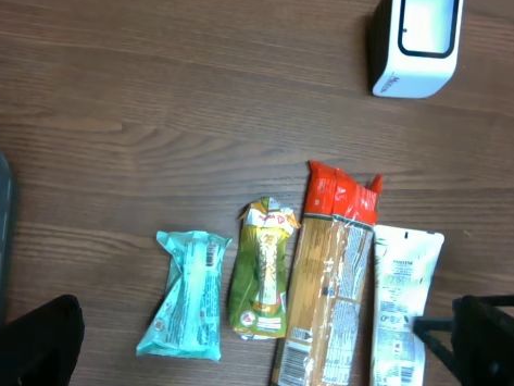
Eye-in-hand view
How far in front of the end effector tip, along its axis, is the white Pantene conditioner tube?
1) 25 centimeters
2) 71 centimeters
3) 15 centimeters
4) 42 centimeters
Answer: 1
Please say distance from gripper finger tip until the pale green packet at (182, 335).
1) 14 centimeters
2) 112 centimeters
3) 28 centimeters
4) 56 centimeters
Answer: 3
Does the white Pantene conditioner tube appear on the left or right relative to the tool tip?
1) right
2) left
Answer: 1
